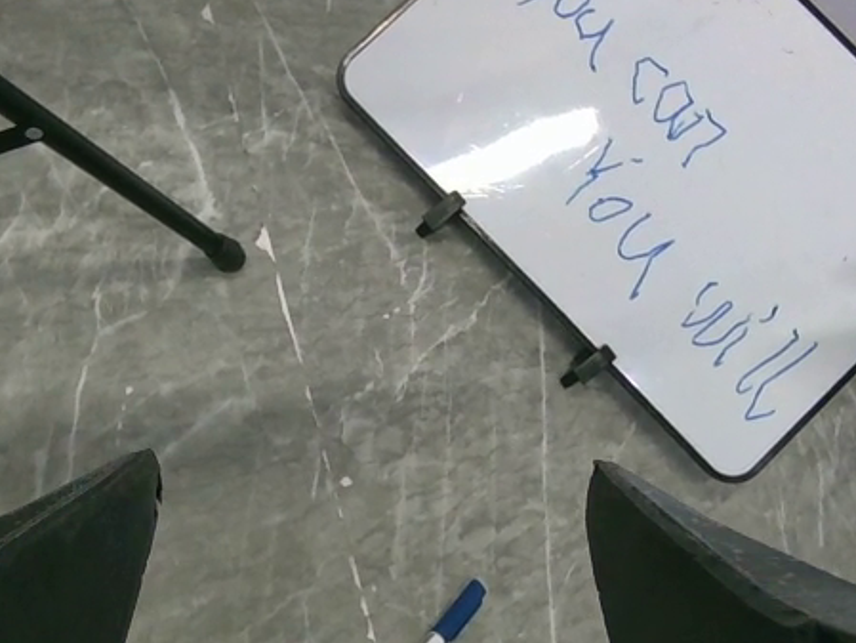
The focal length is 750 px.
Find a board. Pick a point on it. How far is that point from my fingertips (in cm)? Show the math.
Where the fingertips would meet: pixel (371, 473), depth ≈ 14.9 cm
Board: pixel (733, 207), depth ≈ 53.3 cm
Ahead = object depth - fingertip depth = 53.3 - 14.9 = 38.4 cm
Right of the fingertips ≈ 24.4 cm
Down from the fingertips ≈ -14.5 cm
Distance = √(ahead² + right² + down²) = √(38.4² + 24.4² + (-14.5)²) = 47.8 cm
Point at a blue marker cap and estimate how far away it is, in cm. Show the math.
Location: (456, 617)
Edges: (442, 635), (482, 585)
Apparent span = √((482 - 442)² + (635 - 585)²) = 64 px
Actual span ≈ 3.7 cm
Distance from the camera = focal length × actual span / apparent span = 750 × 3.7 / 64 = 43.4 cm
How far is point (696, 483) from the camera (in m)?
0.559
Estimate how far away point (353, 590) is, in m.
0.400
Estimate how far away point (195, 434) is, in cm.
39.7
